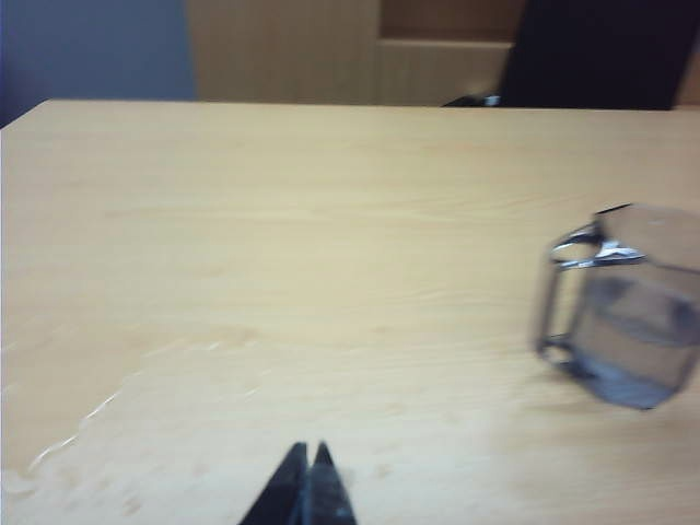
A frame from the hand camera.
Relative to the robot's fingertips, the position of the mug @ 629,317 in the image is higher.
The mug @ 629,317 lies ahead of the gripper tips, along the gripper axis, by 15.4 cm.
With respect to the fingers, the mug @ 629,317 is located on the right.
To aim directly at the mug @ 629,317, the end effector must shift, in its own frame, down.
